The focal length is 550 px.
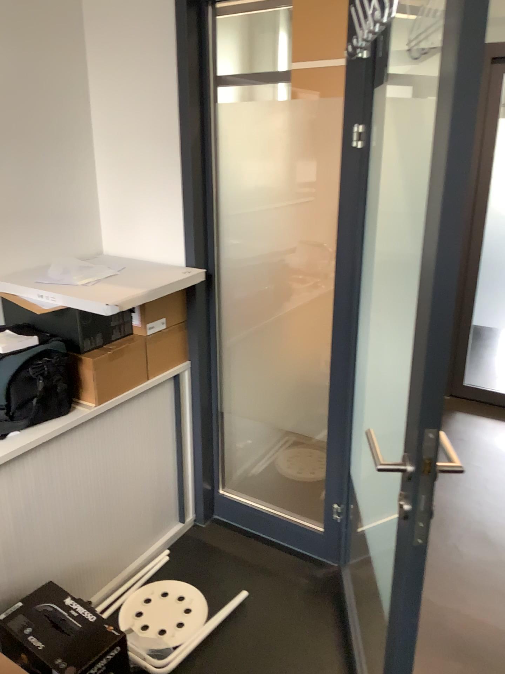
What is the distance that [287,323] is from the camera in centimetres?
212

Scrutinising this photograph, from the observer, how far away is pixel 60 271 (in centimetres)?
206

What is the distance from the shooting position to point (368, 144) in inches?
67.1

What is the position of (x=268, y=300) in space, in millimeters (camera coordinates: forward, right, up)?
(2141, 65, 114)

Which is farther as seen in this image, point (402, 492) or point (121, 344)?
point (121, 344)

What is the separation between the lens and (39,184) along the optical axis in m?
2.03

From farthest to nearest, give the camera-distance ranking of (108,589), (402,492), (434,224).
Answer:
(108,589) → (402,492) → (434,224)

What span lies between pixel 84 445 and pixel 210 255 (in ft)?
2.78

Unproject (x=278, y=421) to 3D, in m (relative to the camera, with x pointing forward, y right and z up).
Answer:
(2.26, 0.11, -0.37)

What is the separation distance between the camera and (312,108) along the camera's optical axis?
1.83m

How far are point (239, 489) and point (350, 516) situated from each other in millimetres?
765

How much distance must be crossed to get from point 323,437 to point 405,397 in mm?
1195

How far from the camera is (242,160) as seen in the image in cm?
204

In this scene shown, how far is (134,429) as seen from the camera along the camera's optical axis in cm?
207

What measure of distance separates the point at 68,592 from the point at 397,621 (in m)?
1.22

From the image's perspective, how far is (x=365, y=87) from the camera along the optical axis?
1662mm

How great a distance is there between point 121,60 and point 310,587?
2.10 meters

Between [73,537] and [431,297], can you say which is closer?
[431,297]

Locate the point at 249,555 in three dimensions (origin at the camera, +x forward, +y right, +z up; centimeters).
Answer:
(227, -1, -93)

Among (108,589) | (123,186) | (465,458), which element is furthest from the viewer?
(465,458)

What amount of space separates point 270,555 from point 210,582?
0.28 m

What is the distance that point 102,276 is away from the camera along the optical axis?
200cm

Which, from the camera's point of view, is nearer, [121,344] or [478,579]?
[121,344]
